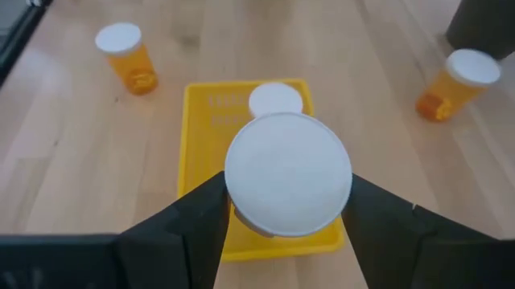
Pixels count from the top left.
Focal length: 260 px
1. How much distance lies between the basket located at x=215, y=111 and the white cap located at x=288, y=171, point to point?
The distance from the basket located at x=215, y=111 to the white cap located at x=288, y=171 is 7.0 inches.
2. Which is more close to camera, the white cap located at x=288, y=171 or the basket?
Between the white cap located at x=288, y=171 and the basket, the one closer to the camera is the white cap.
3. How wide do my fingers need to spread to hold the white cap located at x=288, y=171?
Measured across, the white cap located at x=288, y=171 comes to 1.8 inches.
